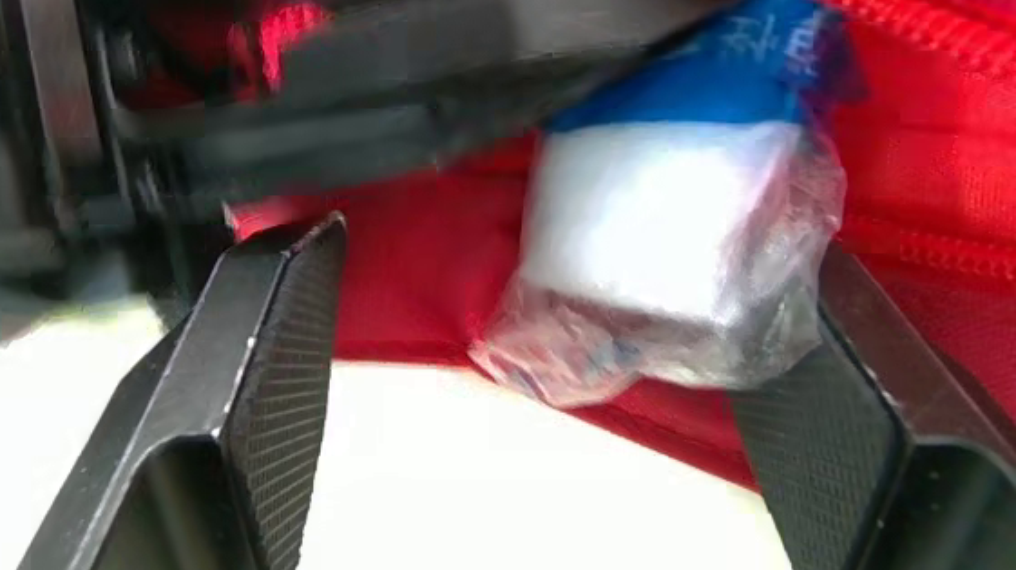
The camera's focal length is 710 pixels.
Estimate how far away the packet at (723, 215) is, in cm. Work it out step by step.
Physical size ~ 3.1 cm
Opposite edges: (540, 153), (825, 250)
Size in the image = sqrt((825 - 540)**2 + (250 - 153)**2) = 301 px
Depth = focal length * physical size / size in the image = 710 * 3.1 / 301 = 7.3 cm
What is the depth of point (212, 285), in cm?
7.9
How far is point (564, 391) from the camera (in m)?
0.082
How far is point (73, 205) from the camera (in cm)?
7.8
